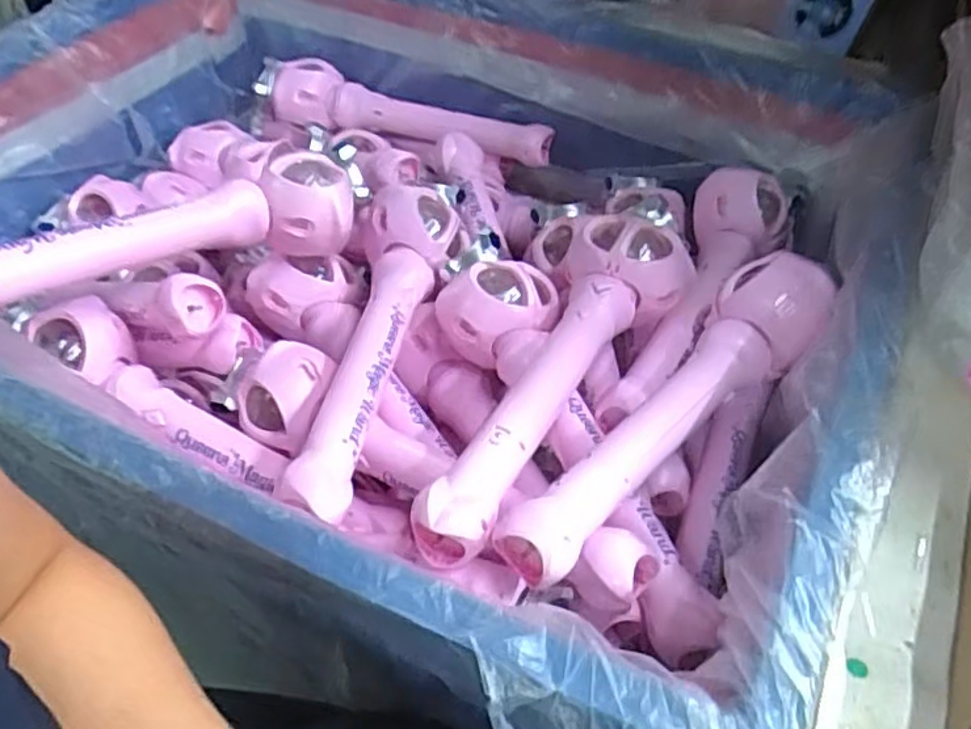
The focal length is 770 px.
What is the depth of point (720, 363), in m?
0.479
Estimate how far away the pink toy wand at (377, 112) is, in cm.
86.0
